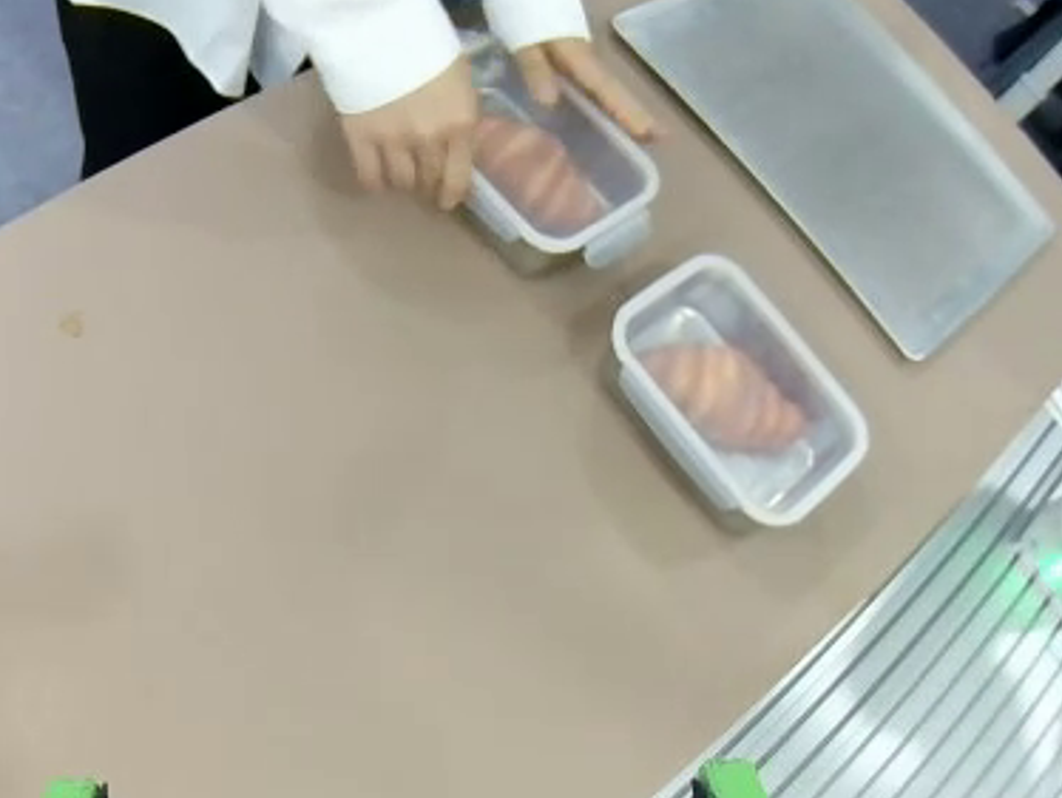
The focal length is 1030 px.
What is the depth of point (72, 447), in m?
0.659
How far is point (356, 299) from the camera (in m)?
0.727
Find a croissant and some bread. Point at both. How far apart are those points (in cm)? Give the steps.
Croissant: at (722, 390), depth ≈ 73.2 cm
Bread: at (521, 157), depth ≈ 75.1 cm
Offset in the image plane ≈ 23.1 cm
Depth offset = 75.1 − 73.2 = 1.9 cm
Total distance = √(offset in the image plane² + depth offset²) = √(23.1² + 1.9²) = 23.2 cm
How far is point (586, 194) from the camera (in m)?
0.773
